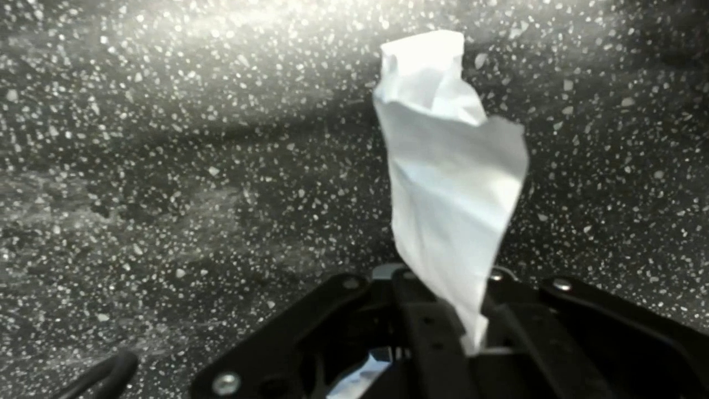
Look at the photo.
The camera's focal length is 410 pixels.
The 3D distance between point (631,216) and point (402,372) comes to 0.14 m.
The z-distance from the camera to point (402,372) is 0.08 m.
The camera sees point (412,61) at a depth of 0.15 m.
